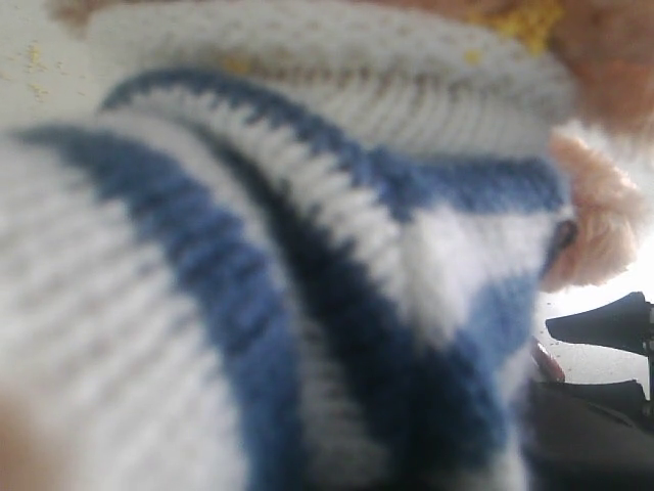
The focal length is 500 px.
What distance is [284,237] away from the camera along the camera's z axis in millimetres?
62

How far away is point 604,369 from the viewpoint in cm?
47.1

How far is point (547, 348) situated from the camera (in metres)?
0.437

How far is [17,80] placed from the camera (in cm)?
27.3
